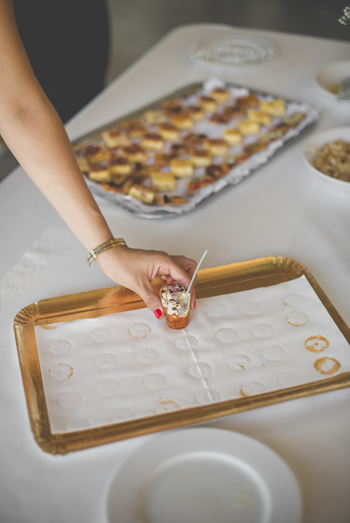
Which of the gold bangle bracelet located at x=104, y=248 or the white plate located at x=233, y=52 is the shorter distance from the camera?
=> Between the gold bangle bracelet located at x=104, y=248 and the white plate located at x=233, y=52, the one that comes first in depth is the gold bangle bracelet.
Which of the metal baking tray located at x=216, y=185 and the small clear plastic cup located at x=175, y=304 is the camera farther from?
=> Between the metal baking tray located at x=216, y=185 and the small clear plastic cup located at x=175, y=304, the one lying at greater depth is the metal baking tray.
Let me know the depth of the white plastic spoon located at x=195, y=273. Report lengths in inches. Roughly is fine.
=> The camera sees the white plastic spoon located at x=195, y=273 at a depth of 28 in.
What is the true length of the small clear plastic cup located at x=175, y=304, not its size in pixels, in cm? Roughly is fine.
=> The estimated length of the small clear plastic cup located at x=175, y=304 is 6 cm.
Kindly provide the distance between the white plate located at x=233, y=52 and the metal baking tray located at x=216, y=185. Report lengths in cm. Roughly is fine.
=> The metal baking tray located at x=216, y=185 lies at a distance from the white plate located at x=233, y=52 of about 47 cm.
